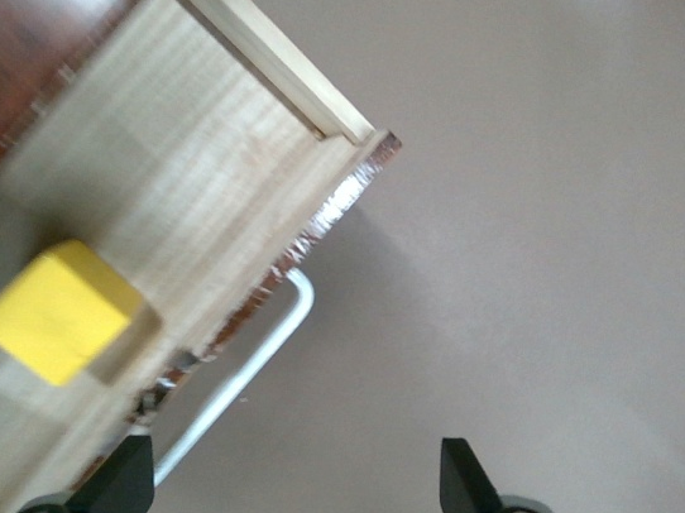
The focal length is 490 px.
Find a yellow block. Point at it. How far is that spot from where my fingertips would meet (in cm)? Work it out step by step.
Where the fingertips would meet: at (296, 463), depth ~ 16.4 cm
Yellow block: at (68, 305), depth ~ 22.5 cm
Ahead = object depth - fingertip depth = 22.5 - 16.4 = 6.1 cm
Right of the fingertips ~ -10.9 cm
Down from the fingertips ~ -5.0 cm
Distance = sqrt(ahead**2 + right**2 + down**2) = sqrt(6.1**2 + (-10.9)**2 + (-5.0)**2) = 13.5 cm
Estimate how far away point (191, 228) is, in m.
0.267
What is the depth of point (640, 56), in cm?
45.3
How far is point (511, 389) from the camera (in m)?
0.496
